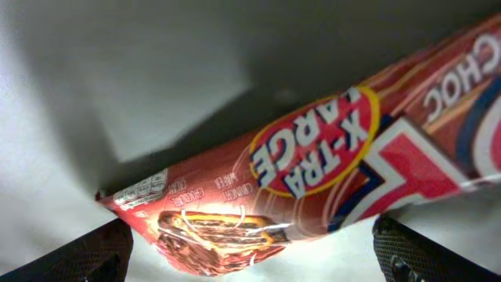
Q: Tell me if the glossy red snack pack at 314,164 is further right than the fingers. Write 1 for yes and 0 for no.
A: 1
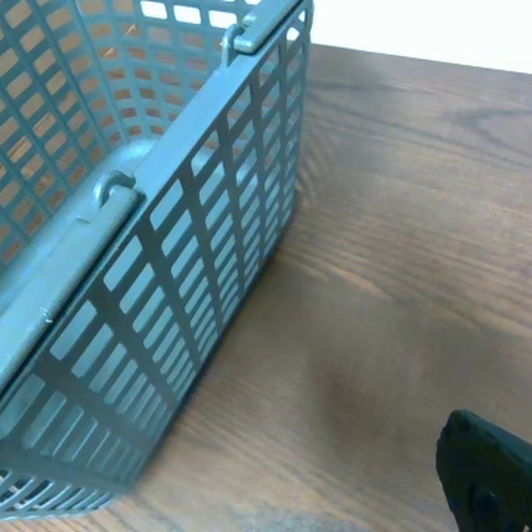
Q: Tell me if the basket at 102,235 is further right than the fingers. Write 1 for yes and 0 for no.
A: 0
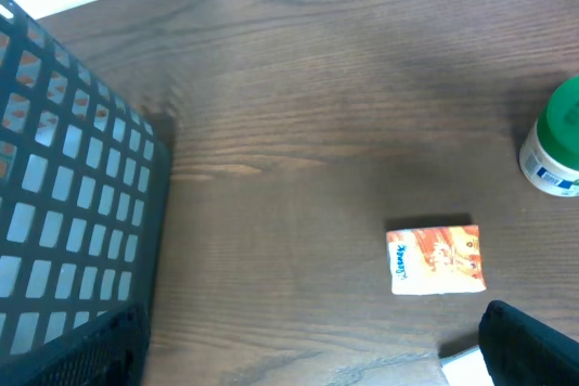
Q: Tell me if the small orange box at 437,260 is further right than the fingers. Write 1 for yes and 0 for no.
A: 1
